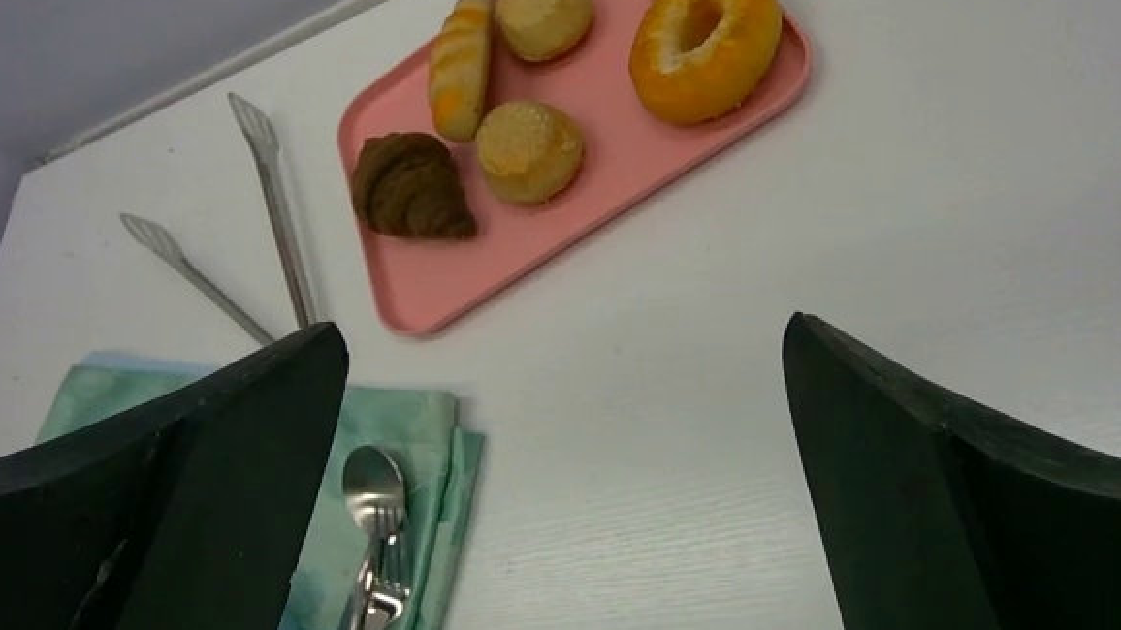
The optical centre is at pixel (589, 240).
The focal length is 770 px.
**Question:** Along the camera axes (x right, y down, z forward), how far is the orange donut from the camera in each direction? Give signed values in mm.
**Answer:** (65, -111, 418)

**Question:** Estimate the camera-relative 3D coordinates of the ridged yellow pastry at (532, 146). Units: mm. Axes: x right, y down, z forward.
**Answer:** (-33, -54, 440)

